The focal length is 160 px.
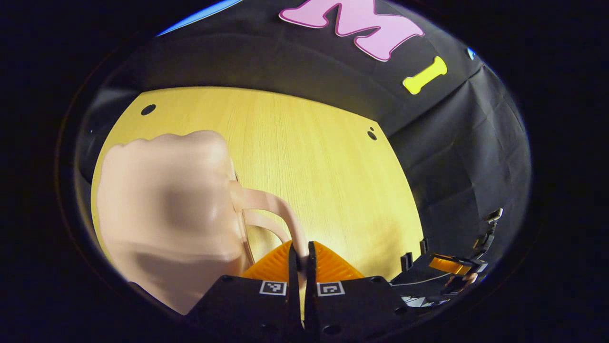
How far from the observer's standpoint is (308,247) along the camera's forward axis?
11.8cm

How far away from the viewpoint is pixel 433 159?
0.73 meters

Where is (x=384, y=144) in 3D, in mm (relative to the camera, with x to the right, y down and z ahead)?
(386, -175, 695)

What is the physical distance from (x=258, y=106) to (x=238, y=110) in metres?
0.07

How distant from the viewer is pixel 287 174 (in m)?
0.37

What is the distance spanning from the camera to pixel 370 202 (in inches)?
17.96

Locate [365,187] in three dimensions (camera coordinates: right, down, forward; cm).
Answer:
(18.7, 4.8, 47.5)

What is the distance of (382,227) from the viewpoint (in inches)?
17.20

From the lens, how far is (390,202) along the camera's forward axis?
0.51 m

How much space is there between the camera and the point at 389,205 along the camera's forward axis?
1.644ft

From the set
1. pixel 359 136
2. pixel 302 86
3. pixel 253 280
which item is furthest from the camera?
pixel 359 136

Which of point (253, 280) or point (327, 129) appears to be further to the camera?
point (327, 129)

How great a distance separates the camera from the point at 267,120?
0.41 metres

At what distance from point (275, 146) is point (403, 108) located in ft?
2.25

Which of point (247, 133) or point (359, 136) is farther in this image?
point (359, 136)

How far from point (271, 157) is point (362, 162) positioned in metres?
0.33

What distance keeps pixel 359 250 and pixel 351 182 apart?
0.23m

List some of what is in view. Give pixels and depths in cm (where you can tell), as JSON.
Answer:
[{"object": "table", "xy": [323, 171], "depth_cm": 42.4}, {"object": "suitcase", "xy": [166, 214]}]
